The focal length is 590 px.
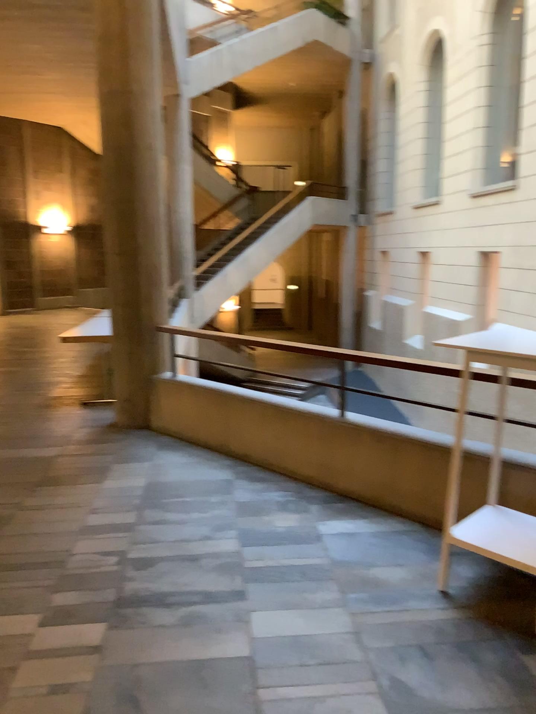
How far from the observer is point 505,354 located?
2420 millimetres

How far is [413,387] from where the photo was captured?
11.6 feet

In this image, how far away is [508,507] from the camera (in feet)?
10.0

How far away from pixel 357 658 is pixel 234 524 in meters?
1.24

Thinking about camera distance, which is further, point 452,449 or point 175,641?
point 452,449

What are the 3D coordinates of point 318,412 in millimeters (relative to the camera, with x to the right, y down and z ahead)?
(337, 418, 3891)

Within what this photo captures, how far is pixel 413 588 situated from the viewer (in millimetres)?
2770

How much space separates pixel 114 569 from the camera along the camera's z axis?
9.62ft

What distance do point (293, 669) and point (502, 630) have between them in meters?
0.91

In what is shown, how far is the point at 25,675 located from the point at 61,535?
110cm

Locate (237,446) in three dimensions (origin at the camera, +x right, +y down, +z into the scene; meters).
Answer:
(-0.22, 0.73, 4.43)

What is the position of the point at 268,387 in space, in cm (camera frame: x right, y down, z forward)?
(1, 29, 451)

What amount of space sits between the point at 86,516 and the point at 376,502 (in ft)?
5.74

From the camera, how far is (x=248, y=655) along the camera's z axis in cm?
230

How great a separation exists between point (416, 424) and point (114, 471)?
2127 millimetres

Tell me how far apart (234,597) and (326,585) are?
439 millimetres

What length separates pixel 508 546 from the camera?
2.59m

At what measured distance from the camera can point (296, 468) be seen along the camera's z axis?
13.3 feet

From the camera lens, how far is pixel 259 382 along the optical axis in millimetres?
4617
